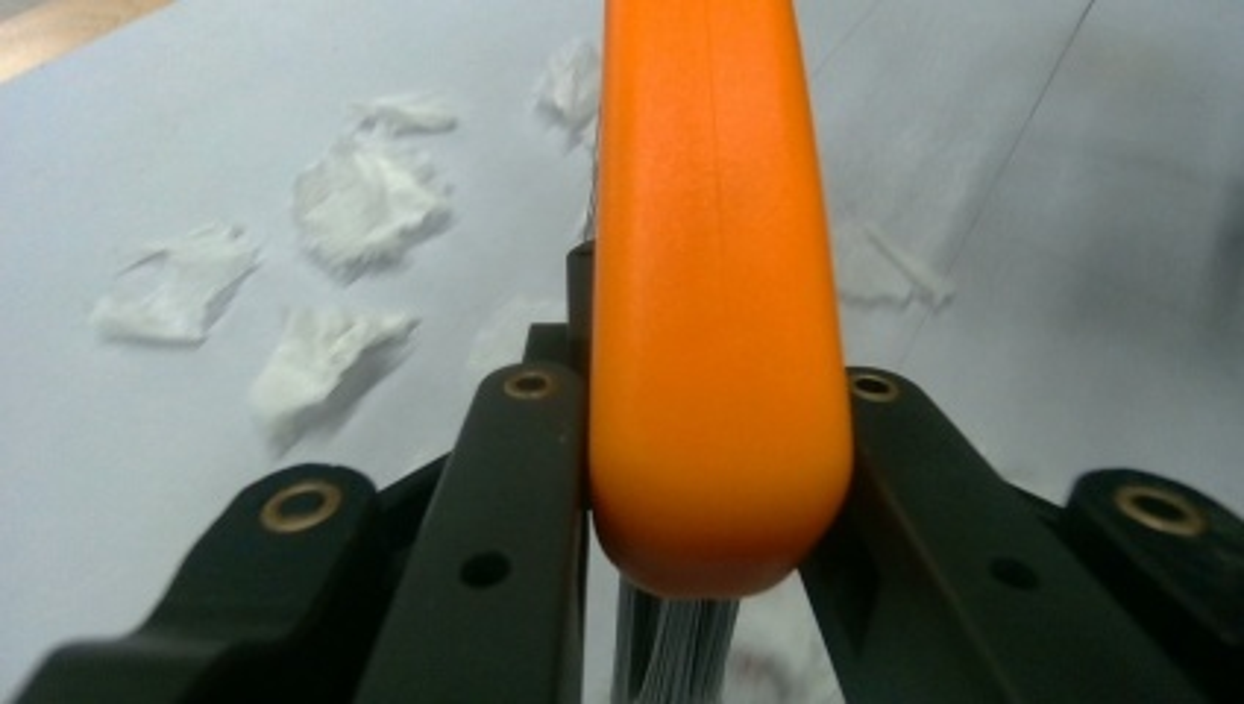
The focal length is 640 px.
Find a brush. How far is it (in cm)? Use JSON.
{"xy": [717, 338], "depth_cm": 7.3}
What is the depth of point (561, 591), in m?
0.05
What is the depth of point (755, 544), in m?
0.07
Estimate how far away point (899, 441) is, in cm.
7.3
